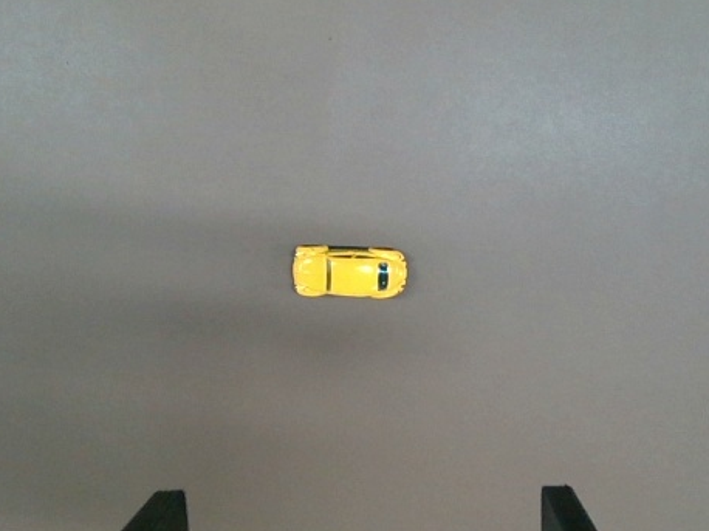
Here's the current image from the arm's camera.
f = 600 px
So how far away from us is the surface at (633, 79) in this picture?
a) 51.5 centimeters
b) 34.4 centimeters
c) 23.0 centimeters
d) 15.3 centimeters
a) 51.5 centimeters
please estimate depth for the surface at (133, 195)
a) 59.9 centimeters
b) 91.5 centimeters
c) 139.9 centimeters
a) 59.9 centimeters
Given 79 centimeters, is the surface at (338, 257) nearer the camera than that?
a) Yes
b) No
a) Yes
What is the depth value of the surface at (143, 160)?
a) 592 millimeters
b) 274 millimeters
a) 592 millimeters
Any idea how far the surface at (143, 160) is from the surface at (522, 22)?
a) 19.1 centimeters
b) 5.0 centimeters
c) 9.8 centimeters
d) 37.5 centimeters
d) 37.5 centimeters
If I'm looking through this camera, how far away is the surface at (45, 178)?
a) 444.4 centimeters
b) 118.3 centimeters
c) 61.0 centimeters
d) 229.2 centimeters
c) 61.0 centimeters
